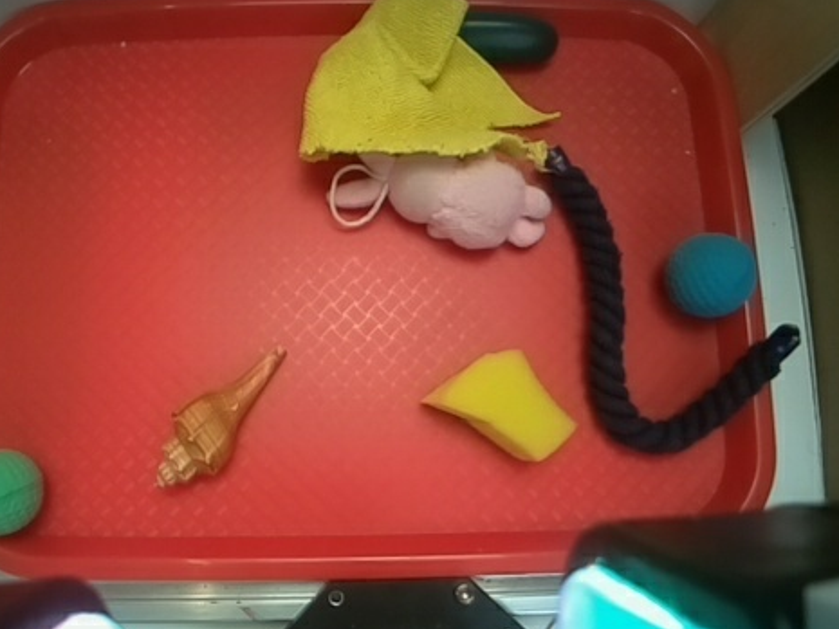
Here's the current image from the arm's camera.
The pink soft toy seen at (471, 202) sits 27.7 centimeters from the camera.
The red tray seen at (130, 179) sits 30.2 centimeters from the camera.
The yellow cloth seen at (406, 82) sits 28.0 centimeters from the camera.
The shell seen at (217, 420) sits 27.8 centimeters from the camera.
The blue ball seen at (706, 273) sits 27.8 centimeters from the camera.
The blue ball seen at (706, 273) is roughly 4.2 centimeters across.
